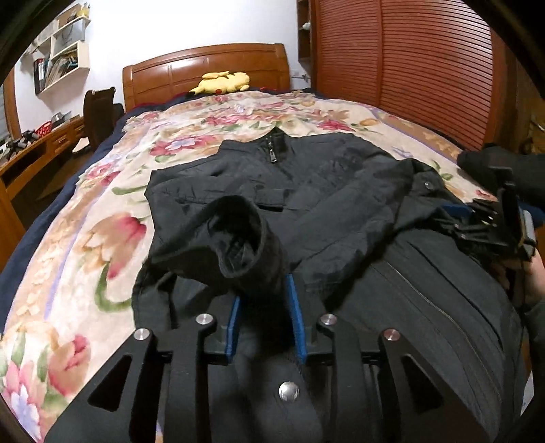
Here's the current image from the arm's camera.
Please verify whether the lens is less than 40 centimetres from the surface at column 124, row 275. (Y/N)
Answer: Y.
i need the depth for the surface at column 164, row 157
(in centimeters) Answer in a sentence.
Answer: It's about 48 centimetres away.
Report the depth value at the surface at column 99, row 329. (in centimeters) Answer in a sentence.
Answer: It's roughly 15 centimetres from the lens.
